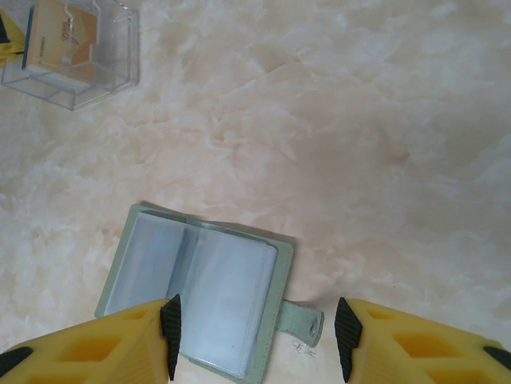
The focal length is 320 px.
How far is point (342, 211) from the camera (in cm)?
23.4
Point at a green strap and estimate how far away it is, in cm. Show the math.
Pixel: (300, 322)
Edge pixels: (279, 316), (321, 331)
Span in pixels = √((321 − 279)² + (331 − 316)²) = 45 px
Actual span ≈ 3.2 cm
Depth = focal length × actual span ÷ span in pixels = 320 × 3.2 ÷ 45 = 22.8 cm
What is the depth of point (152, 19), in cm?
36.3
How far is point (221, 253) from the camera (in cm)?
24.5
